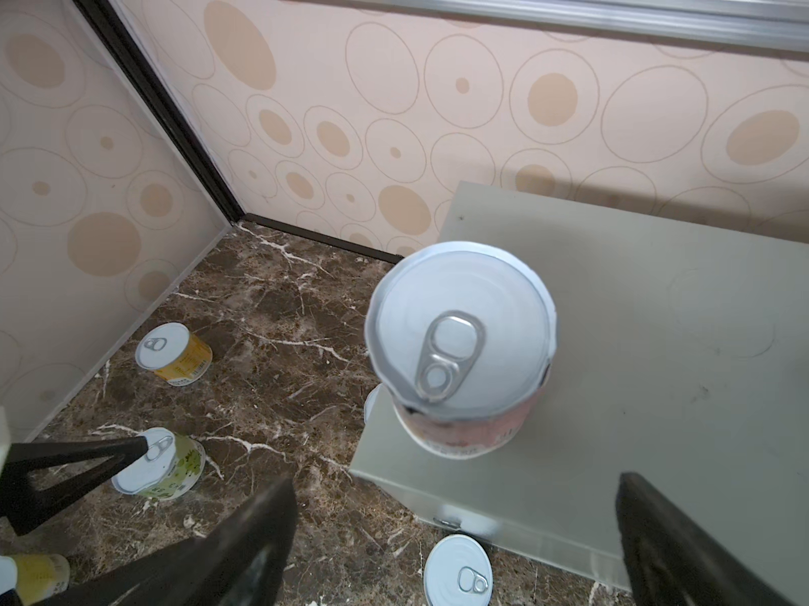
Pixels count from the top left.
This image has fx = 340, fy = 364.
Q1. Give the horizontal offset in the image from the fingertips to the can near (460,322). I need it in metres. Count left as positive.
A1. -0.004

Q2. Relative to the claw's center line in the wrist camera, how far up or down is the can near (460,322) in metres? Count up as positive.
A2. 0.020

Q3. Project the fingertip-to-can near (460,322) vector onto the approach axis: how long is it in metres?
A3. 0.053

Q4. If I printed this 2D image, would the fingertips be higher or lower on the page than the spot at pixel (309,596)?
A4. higher

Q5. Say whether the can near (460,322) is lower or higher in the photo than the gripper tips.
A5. higher

